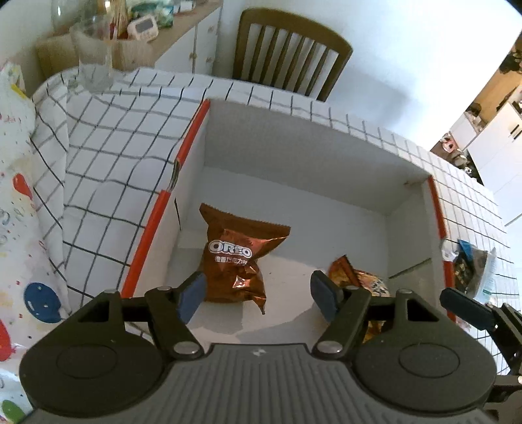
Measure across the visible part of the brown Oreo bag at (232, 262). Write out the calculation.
Physical size ~ 7.9 cm
Edges: (222, 302), (245, 218)
Apparent size = sqrt((245 - 222)**2 + (302 - 218)**2) = 87 px
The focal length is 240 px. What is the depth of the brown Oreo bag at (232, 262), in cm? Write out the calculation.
Depth = focal length * physical size / apparent size = 240 * 7.9 / 87 = 21.8 cm
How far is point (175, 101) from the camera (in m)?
0.348
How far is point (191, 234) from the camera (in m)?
0.258
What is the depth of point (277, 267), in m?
0.261
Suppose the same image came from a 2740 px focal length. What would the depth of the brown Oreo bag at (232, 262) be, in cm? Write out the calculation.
Depth = focal length * physical size / apparent size = 2740 * 7.9 / 87 = 248.8 cm
